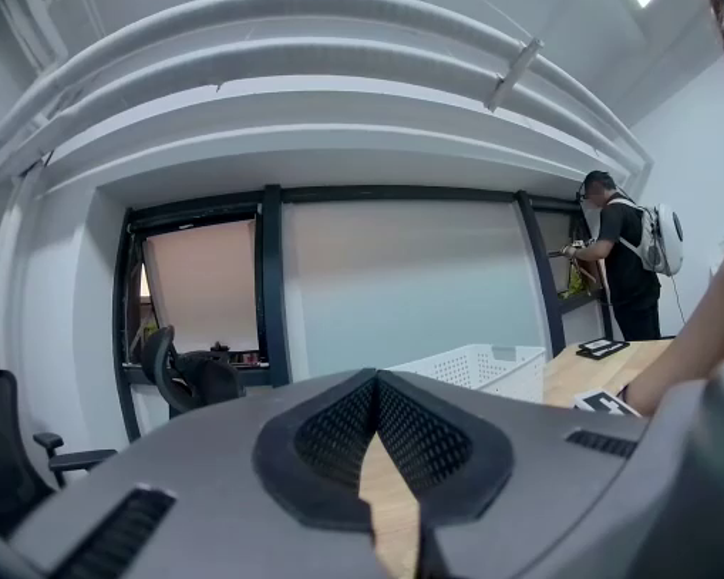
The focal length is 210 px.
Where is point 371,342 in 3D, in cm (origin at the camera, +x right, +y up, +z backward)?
(4.7, -25.6, -103.0)

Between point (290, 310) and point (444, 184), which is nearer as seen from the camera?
point (290, 310)

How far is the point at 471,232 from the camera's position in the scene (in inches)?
46.64

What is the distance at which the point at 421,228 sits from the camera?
1.14m

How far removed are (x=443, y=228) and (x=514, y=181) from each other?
615 mm

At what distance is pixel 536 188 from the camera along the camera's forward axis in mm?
1178

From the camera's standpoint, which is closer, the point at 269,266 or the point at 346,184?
the point at 269,266

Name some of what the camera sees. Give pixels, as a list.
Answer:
- backpack [669,239]

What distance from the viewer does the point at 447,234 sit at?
45.68 inches

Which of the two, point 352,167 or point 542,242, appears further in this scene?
point 542,242

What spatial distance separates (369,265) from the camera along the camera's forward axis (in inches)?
42.41

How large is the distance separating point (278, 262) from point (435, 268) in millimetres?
803

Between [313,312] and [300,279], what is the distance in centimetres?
17.0

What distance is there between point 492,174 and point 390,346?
44.87 inches

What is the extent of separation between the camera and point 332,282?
1.04m

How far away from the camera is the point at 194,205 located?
925 millimetres

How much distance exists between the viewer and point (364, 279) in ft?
3.49

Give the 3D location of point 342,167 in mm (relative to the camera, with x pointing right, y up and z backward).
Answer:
(-99, 569, -906)
